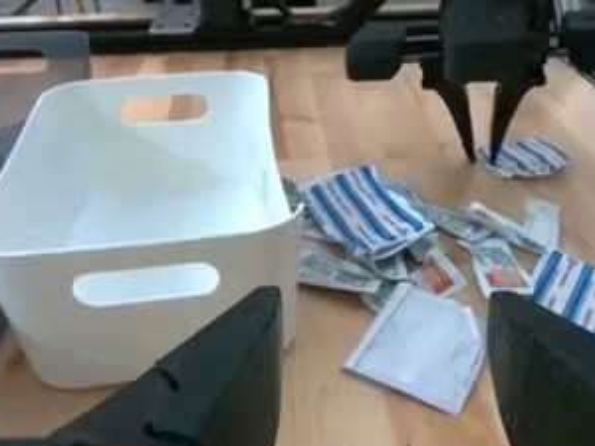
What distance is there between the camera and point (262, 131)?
16.21 inches

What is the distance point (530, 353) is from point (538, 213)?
34.6 cm

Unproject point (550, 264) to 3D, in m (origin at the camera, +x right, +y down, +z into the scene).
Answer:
(0.145, 0.024, 0.362)

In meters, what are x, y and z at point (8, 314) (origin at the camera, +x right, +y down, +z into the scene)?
(-0.118, 0.037, 0.270)

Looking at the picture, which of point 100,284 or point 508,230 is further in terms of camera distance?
point 508,230

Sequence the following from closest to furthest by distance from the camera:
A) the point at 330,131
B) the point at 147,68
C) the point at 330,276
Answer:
the point at 330,276
the point at 330,131
the point at 147,68

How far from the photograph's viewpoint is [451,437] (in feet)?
0.920

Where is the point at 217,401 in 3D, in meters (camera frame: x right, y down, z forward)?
(-0.008, 0.019, 0.068)

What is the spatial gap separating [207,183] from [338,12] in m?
0.364

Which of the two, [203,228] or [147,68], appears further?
[147,68]

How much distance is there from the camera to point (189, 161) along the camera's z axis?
17.45 inches

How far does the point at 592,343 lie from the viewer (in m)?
0.082

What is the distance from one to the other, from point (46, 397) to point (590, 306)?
0.273 meters

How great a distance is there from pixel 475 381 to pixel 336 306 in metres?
0.084

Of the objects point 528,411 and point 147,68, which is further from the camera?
point 147,68

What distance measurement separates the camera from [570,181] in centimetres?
44.8

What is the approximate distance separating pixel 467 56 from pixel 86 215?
257mm

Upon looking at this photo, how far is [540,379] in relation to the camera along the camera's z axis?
0.275 feet

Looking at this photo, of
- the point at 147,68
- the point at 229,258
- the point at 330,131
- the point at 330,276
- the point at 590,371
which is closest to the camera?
the point at 590,371

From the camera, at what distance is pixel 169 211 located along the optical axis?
42.6 cm

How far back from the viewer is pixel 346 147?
1.678 ft

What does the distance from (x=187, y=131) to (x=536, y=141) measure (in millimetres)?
274

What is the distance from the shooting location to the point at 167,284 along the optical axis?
28.1cm
